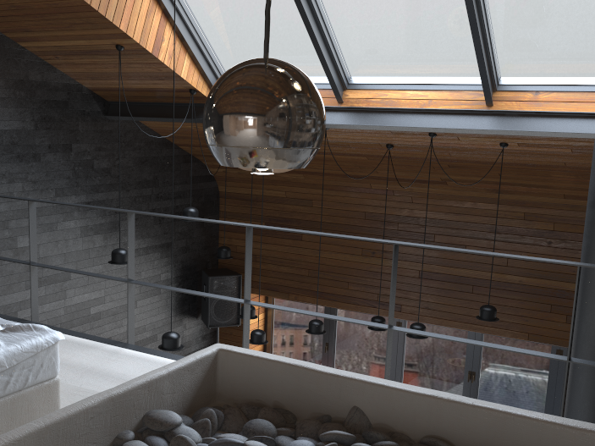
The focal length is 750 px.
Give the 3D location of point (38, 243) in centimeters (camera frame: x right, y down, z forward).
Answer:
(-255, 20, 727)

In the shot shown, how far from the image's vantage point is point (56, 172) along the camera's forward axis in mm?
7399

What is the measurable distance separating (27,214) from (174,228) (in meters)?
2.39

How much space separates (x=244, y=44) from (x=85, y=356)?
11.2ft

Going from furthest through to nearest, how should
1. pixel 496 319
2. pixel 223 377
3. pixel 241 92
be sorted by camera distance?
pixel 496 319 > pixel 223 377 > pixel 241 92

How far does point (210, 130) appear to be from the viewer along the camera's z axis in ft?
2.82

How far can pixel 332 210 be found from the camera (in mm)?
9309

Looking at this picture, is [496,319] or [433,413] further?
[496,319]

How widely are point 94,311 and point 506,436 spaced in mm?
6217

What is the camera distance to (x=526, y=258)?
12.4ft

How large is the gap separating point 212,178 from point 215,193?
20 centimetres

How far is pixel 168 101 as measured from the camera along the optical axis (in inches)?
299

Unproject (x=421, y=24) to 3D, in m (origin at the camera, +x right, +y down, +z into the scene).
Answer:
(0.95, -1.54, 5.98)

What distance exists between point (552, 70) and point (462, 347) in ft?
13.9

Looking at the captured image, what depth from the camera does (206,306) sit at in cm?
950

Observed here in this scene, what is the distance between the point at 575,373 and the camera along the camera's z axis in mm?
4413

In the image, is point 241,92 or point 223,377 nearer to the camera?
point 241,92

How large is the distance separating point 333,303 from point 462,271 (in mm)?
1692

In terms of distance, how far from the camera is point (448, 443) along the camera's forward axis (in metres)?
2.71

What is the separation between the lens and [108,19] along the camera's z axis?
5930mm

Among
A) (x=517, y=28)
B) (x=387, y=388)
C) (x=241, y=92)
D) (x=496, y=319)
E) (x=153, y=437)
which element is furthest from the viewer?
(x=496, y=319)

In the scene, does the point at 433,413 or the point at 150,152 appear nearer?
the point at 433,413

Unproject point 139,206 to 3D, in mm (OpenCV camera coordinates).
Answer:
(-1827, -186, 8595)
